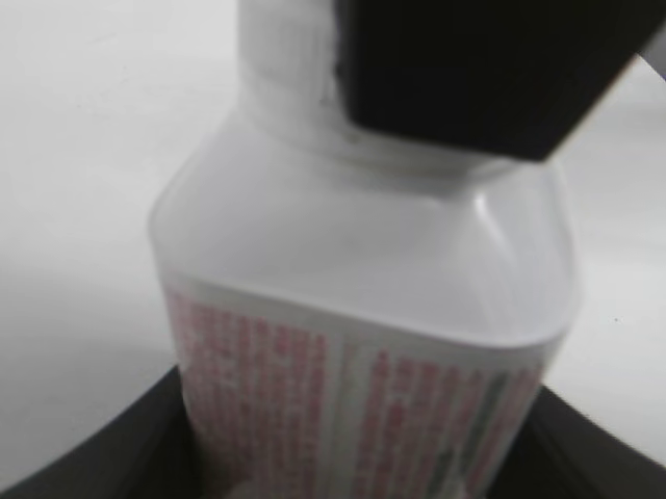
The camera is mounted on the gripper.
### how far is point (x=638, y=171) from point (x=17, y=324) in real life
Tell me briefly.
25.7 cm

### How far is point (x=584, y=222) from point (x=78, y=216)? Tell me briefly.
Estimated: 19.4 cm.

### What's the distance to point (x=584, y=222) from the camera position? Tell me briefly.
Close to 20.7 cm.

### Is point (x=78, y=216) nearer to the camera than point (x=159, y=157), or the other way round? Tell me briefly.
That's point (x=78, y=216).

